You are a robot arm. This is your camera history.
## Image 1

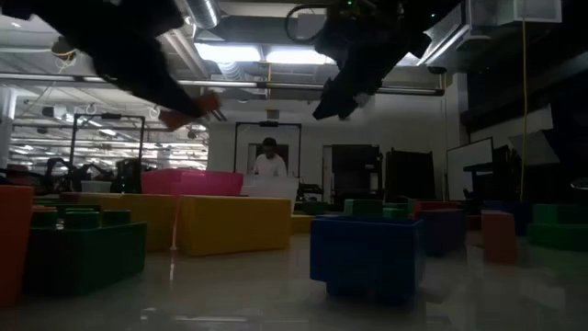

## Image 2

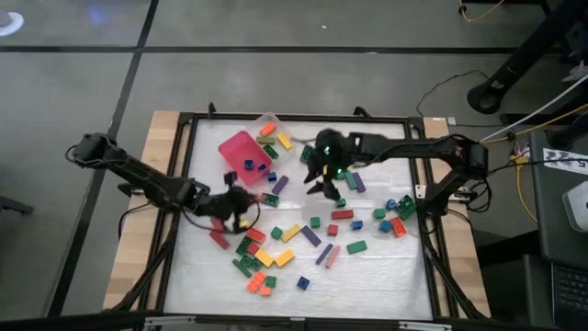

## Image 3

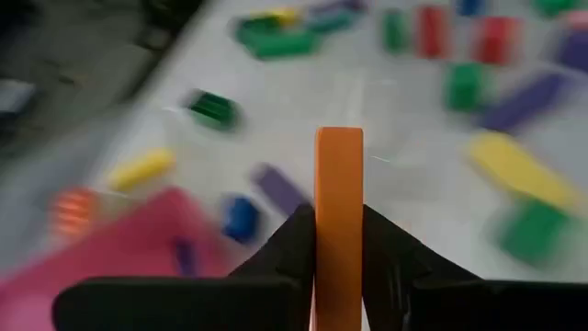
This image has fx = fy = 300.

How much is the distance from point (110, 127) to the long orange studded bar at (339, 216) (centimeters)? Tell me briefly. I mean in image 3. 43.8 centimeters or so.
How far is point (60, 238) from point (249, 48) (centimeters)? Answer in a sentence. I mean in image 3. I'd say 33.0 centimeters.
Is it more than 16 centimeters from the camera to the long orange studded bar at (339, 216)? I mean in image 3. no
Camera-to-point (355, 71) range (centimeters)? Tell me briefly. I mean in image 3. 34.3 centimeters, roughly.
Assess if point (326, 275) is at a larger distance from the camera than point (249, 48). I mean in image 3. no
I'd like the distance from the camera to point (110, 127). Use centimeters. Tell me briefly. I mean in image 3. 41.7 centimeters.
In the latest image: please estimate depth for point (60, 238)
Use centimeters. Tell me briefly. 30.1 centimeters, roughly.
